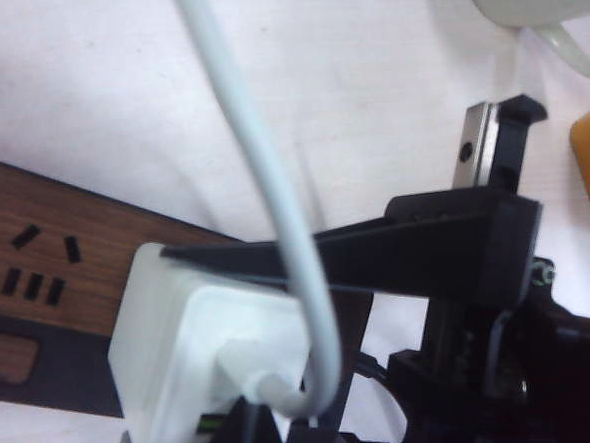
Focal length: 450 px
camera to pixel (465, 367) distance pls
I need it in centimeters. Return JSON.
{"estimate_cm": 12.5}
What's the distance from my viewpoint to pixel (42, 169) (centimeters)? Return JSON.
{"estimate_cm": 16.2}
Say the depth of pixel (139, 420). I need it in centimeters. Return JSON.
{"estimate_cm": 10.0}
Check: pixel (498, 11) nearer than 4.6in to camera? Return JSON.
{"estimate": false}
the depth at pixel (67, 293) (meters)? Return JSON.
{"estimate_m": 0.139}
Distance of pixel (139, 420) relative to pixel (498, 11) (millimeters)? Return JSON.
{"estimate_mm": 248}
